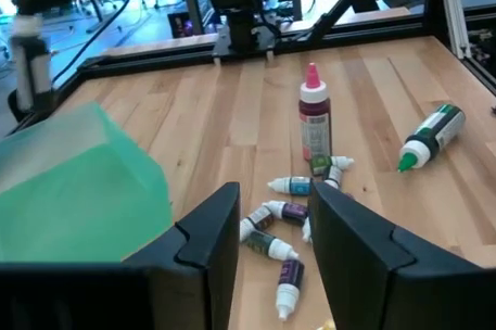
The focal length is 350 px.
What's the grasp width for the placed bottle at pixel (441, 127)?
Approximately 1.3 in.
